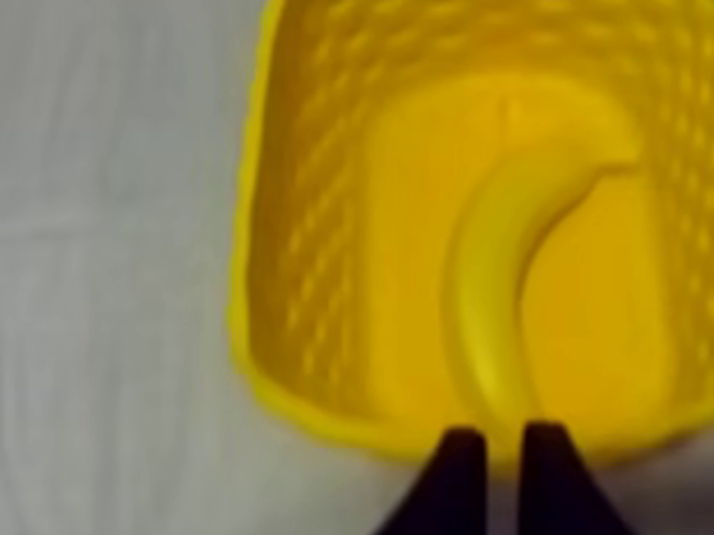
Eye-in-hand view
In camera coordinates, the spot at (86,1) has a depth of 47.6 cm.
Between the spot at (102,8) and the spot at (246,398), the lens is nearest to the spot at (246,398).
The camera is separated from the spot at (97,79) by 45.1 cm.
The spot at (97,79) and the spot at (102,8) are 5.0 cm apart.
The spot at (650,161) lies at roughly 37.0 cm from the camera.
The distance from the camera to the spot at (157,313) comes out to 39.1 cm.
